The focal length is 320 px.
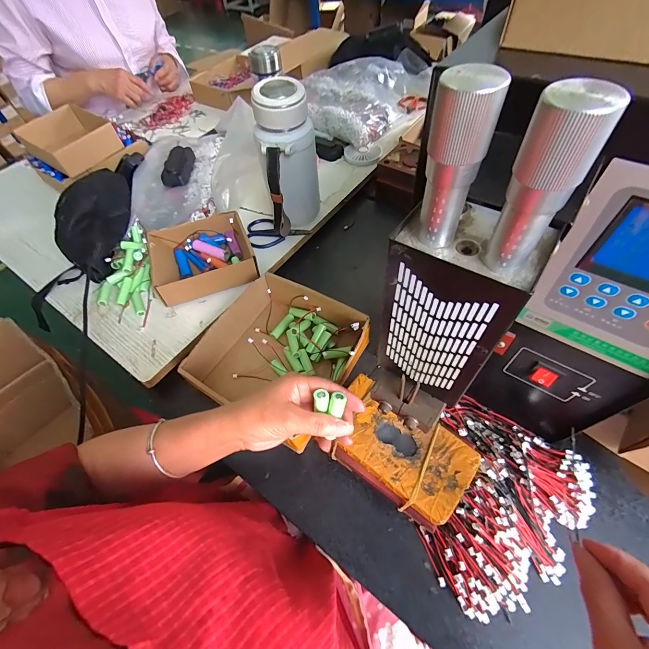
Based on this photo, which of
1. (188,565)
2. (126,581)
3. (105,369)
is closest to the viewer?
(126,581)

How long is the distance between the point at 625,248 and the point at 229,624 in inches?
13.65

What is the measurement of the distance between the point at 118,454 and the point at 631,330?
465mm

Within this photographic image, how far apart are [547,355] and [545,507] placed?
0.617 feet

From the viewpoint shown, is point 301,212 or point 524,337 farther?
point 301,212

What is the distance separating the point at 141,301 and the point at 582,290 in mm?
597

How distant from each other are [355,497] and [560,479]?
232mm

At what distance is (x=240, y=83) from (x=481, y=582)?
1227 mm

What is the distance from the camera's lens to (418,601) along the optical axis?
0.336 m

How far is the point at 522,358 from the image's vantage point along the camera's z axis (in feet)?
1.069

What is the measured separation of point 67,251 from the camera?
22.26 inches

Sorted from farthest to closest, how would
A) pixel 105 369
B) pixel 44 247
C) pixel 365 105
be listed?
pixel 105 369 → pixel 365 105 → pixel 44 247

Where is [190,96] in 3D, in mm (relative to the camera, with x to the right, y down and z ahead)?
(-425, -725, 1027)

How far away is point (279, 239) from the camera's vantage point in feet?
2.019

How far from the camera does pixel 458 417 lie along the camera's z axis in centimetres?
42.4

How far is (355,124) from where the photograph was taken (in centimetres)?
74.3

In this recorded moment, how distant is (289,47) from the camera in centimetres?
92.3

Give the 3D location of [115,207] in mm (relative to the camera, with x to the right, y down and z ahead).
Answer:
(-382, -215, 592)

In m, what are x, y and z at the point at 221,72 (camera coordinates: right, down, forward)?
(-0.314, -0.770, 0.987)

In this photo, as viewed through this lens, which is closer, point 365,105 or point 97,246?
point 97,246

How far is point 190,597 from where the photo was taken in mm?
207

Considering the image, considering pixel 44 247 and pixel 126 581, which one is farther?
pixel 44 247

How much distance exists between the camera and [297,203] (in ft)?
1.960
